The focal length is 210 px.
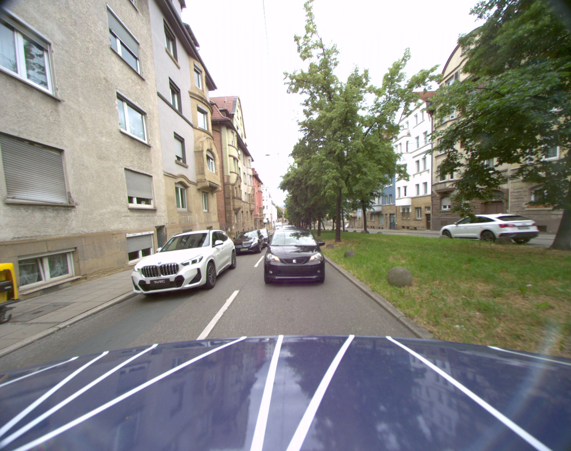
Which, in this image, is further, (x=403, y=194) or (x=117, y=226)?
(x=403, y=194)

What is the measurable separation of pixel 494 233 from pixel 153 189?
17733 mm

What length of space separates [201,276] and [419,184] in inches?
1260

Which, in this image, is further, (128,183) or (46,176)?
(128,183)

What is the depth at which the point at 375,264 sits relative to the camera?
6.67 m

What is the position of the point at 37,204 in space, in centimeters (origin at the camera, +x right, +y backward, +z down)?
(-685, -567, -58)

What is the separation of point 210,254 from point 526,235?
13.3 meters

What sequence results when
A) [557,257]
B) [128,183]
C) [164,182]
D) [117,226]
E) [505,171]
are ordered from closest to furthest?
[557,257], [117,226], [128,183], [164,182], [505,171]

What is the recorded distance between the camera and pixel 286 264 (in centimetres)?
514

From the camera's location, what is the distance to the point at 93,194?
727cm

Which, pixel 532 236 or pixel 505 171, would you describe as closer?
pixel 532 236

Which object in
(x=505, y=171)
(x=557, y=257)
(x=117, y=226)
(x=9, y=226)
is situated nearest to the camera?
(x=9, y=226)

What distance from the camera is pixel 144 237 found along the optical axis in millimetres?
9686

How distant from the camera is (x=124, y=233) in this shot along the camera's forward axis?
854cm

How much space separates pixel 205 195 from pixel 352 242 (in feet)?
42.5

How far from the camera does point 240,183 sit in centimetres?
2773

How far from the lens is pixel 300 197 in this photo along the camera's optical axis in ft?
63.1

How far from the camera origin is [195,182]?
15.7 meters

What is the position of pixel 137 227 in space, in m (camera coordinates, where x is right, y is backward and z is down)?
(-6.67, -9.32, 0.08)

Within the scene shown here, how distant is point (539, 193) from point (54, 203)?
13616mm

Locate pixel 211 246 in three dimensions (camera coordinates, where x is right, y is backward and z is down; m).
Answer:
(-2.25, -6.30, 0.65)

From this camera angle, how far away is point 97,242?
23.6 feet

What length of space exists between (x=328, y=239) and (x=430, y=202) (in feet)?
58.6
